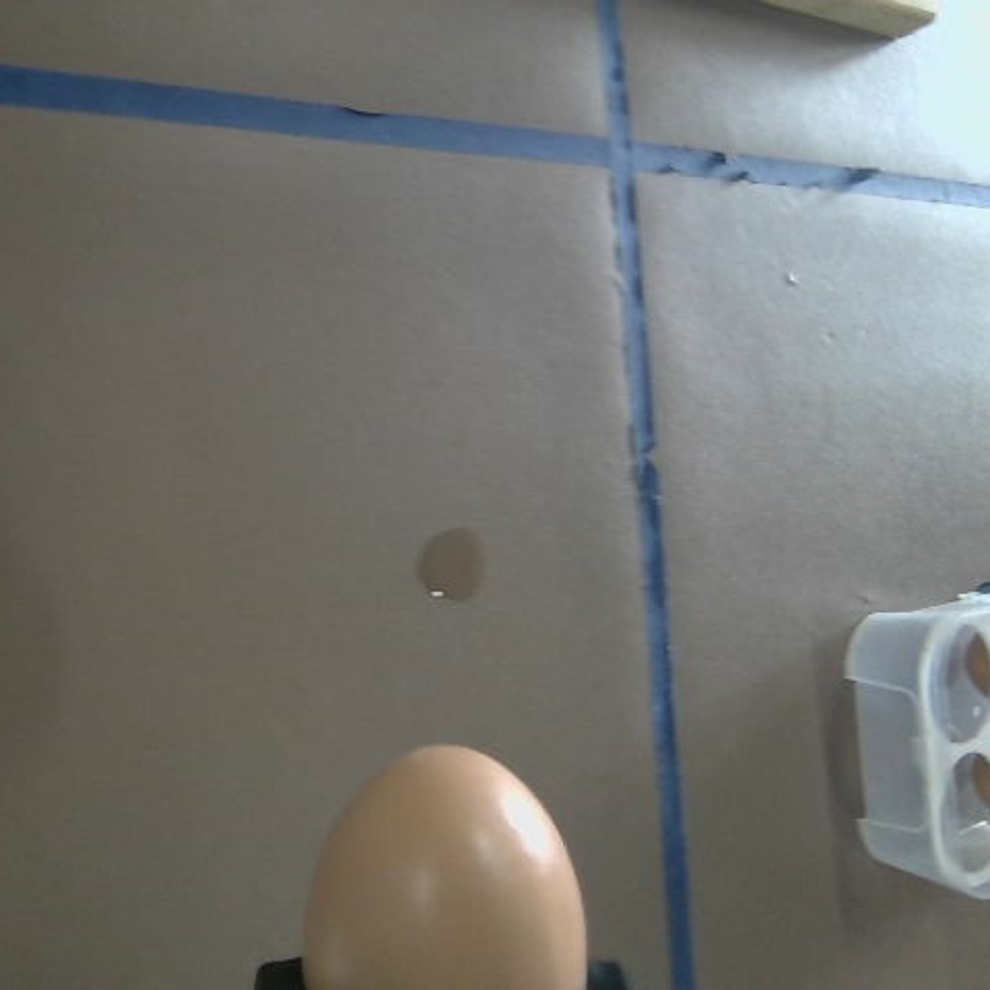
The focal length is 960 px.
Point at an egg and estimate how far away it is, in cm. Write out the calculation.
Location: (444, 887)
Endpoints: (316, 867), (572, 867)
Span in pixels = 572 - 316 = 256 px
Real span: about 4.1 cm
Depth = focal length * real span / span in pixels = 960 * 4.1 / 256 = 15.4 cm
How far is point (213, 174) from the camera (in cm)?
25.8
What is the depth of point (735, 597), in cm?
33.8
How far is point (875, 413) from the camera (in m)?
0.38
